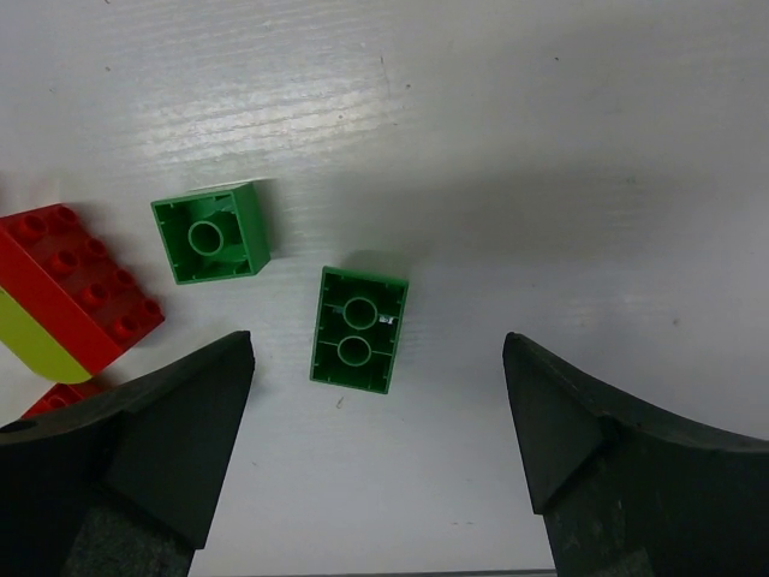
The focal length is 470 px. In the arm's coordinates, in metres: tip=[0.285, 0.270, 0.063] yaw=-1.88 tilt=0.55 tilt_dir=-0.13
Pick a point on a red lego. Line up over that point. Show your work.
Red lego: pixel (60, 273)
Where the gripper would land: (389, 310)
Error right in the picture: about -0.120 m
Error up in the picture: about 0.014 m
Picture right, in the arm's axes = (cos(yaw), sin(yaw)) = (cos(-1.88), sin(-1.88)) = (-0.304, -0.953)
Picture up, in the arm's axes = (-sin(yaw), cos(yaw)) = (0.953, -0.304)
Move = error right * picture right + error up * picture up = -0.120 * (-0.304, -0.953) + 0.014 * (0.953, -0.304) = (0.050, 0.110) m
Target = tip + move = (0.285, 0.270) + (0.050, 0.110) = (0.335, 0.380) m
Length of the move = sqrt(0.050^2 + 0.110^2) = 0.121 m
Lined up before moving (within 0.02 m)? 0.121 >= 0.02, so no
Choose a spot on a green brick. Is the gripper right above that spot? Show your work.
Green brick: pixel (362, 305)
Where the gripper would land: (389, 310)
Error right in the picture: about -0.012 m
Error up in the picture: about -0.002 m
Picture right, in the arm's axes = (cos(yaw), sin(yaw)) = (cos(-1.88), sin(-1.88)) = (-0.304, -0.953)
Picture up, in the arm's axes = (-sin(yaw), cos(yaw)) = (0.953, -0.304)
Move = error right * picture right + error up * picture up = -0.012 * (-0.304, -0.953) + (-0.002) * (0.953, -0.304) = (0.002, 0.012) m
Target = tip + move = (0.285, 0.270) + (0.002, 0.012) = (0.287, 0.282) m
Length of the move = sqrt(0.002^2 + 0.012^2) = 0.012 m
Lined up (within 0.02 m)? 0.012 < 0.02, so yes
